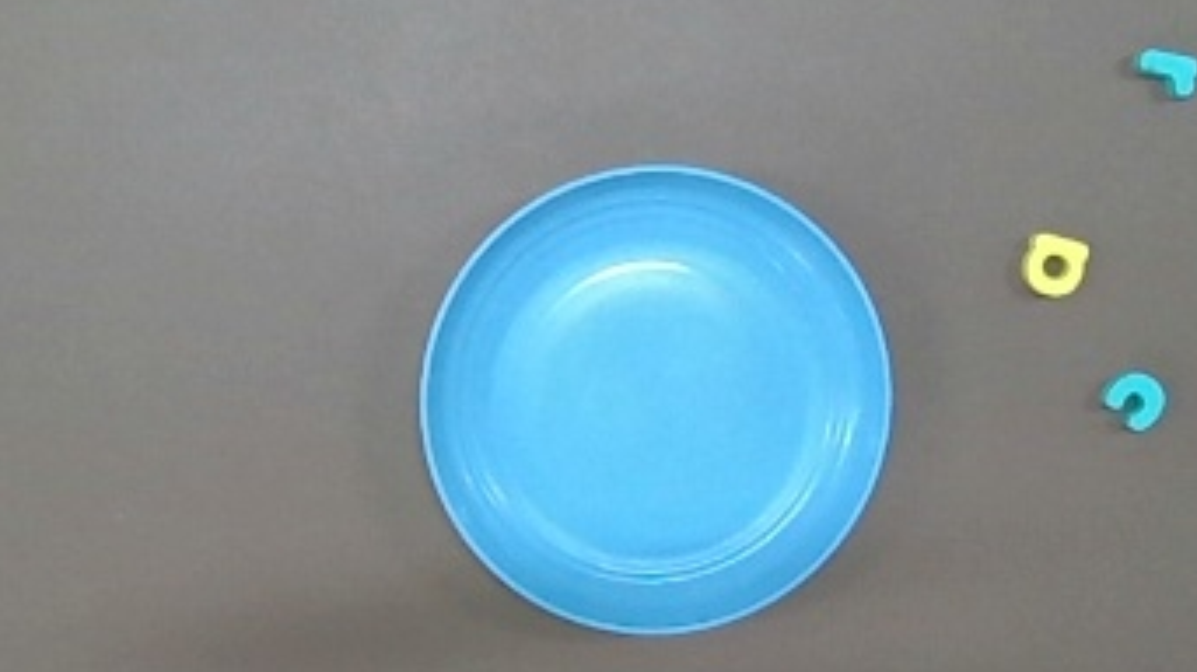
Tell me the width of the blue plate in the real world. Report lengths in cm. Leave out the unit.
19.7
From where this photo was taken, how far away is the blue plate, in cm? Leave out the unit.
58.2
